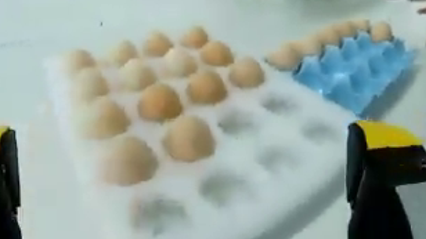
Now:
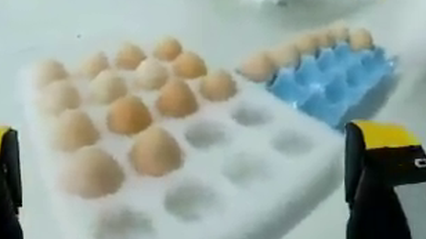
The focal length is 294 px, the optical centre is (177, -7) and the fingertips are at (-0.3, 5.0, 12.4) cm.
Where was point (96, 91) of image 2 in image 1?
[125, 79]
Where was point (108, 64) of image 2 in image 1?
[136, 52]
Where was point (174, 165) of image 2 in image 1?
[207, 151]
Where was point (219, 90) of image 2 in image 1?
[248, 78]
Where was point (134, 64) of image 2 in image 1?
[162, 52]
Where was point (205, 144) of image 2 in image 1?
[236, 131]
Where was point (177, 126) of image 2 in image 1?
[208, 113]
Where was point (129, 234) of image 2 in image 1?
[163, 220]
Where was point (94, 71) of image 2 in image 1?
[122, 59]
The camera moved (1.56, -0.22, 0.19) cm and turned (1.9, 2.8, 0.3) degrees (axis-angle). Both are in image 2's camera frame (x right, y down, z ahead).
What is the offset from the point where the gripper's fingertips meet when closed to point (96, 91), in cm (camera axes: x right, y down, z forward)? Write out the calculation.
Same point in image 1: (125, 79)
Lens distortion: too large to triangulate
Depth ≈ 27.6 cm
Right of the camera ≈ -8.2 cm
Down from the camera ≈ 9.9 cm
Offset = (right, down, depth) - fingertips = (-8.2, 9.9, 27.6) - (-0.3, 5.0, 12.4) = (-7.9, 4.9, 15.2) cm
Would closing now pinch that exact spot? no
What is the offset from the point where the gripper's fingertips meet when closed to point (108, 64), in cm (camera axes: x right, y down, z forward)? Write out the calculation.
Same point in image 1: (136, 52)
Lens distortion: too large to triangulate
Depth ≈ 32.7 cm
Right of the camera ≈ -8.0 cm
Down from the camera ≈ 8.2 cm
Offset = (right, down, depth) - fingertips = (-8.0, 8.2, 32.7) - (-0.3, 5.0, 12.4) = (-7.7, 3.2, 20.3) cm
Would closing now pinch that exact spot? no
